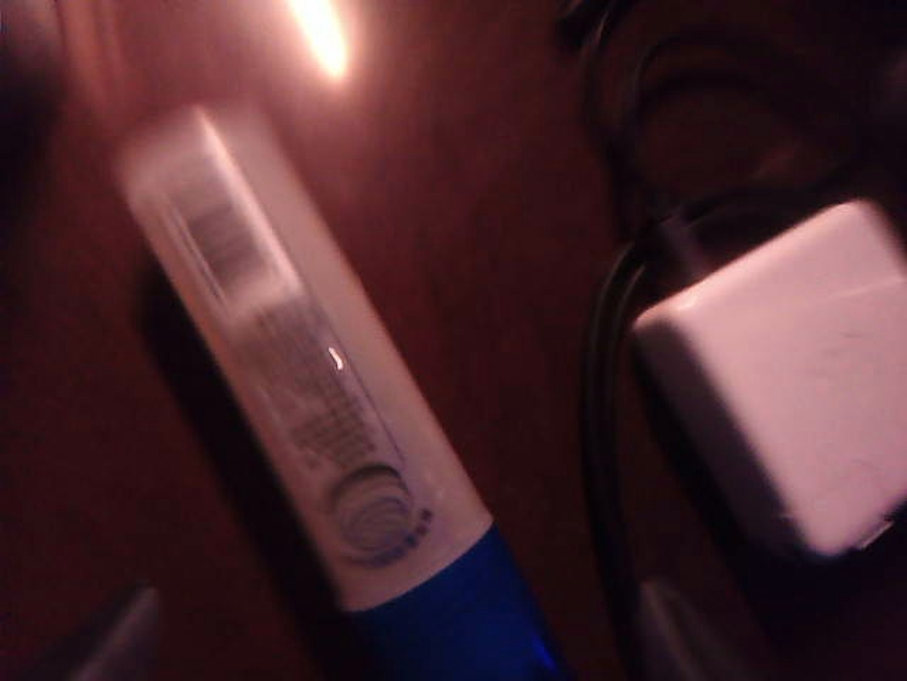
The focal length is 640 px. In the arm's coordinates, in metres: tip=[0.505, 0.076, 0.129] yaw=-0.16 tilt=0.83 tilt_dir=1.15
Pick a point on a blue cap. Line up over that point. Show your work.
Blue cap: at (454, 612)
Going straight down, the gripper lands at: (368, 564)
Gap right in the image ≈ 0.018 m
Gap up in the image ≈ -0.009 m
Image right, in the arm's axes = (cos(yaw), sin(yaw)) = (cos(-0.16), sin(-0.16)) = (0.987, -0.159)
Image up, in the arm's axes = (-sin(yaw), cos(yaw)) = (0.159, 0.987)
Move = gap right * image right + gap up * image up = 0.018 * (0.987, -0.159) + (-0.009) * (0.159, 0.987) = (0.016, -0.012) m
Goal = tip + move = (0.505, 0.076) + (0.016, -0.012) = (0.521, 0.064) m
Length of the move = sqrt(0.016^2 + (-0.012)^2) = 0.02000 m
Lined up before moving (within 0.02 m)? 0.02000 >= 0.02, so no
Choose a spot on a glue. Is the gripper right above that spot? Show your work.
Glue: at (299, 385)
Going straight down, the gripper lands at: (368, 564)
Gap right in the image ≈ -0.017 m
Gap up in the image ≈ 0.036 m
Image right, in the arm's axes = (cos(yaw), sin(yaw)) = (cos(-0.16), sin(-0.16)) = (0.987, -0.159)
Image up, in the arm's axes = (-sin(yaw), cos(yaw)) = (0.159, 0.987)
Move = gap right * image right + gap up * image up = -0.017 * (0.987, -0.159) + 0.036 * (0.159, 0.987) = (-0.011, 0.038) m
Goal = tip + move = (0.505, 0.076) + (-0.011, 0.038) = (0.494, 0.114) m
Length of the move = sqrt((-0.011)^2 + 0.038^2) = 0.040 m
Lined up (within 0.02 m)? 0.040 >= 0.02, so no
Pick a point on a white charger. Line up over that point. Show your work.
White charger: at (780, 369)
Going straight down, the gripper lands at: (368, 564)
Gap right in the image ≈ 0.107 m
Gap up in the image ≈ 0.050 m
Image right, in the arm's axes = (cos(yaw), sin(yaw)) = (cos(-0.16), sin(-0.16)) = (0.987, -0.159)
Image up, in the arm's axes = (-sin(yaw), cos(yaw)) = (0.159, 0.987)
Move = gap right * image right + gap up * image up = 0.107 * (0.987, -0.159) + 0.050 * (0.159, 0.987) = (0.114, 0.032) m
Goal = tip + move = (0.505, 0.076) + (0.114, 0.032) = (0.619, 0.108) m
Length of the move = sqrt(0.114^2 + 0.032^2) = 0.118 m
Lined up before moving (within 0.02 m)? 0.118 >= 0.02, so no
